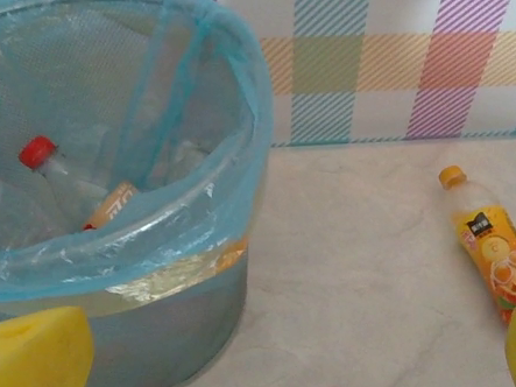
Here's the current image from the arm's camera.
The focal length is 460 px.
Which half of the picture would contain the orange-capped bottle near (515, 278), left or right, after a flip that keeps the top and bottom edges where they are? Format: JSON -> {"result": "left"}
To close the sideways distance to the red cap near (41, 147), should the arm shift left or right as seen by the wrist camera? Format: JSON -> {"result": "left"}
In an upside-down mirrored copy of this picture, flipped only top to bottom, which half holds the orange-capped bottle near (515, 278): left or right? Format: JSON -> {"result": "right"}
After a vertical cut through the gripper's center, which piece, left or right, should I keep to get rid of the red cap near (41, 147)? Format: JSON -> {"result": "right"}
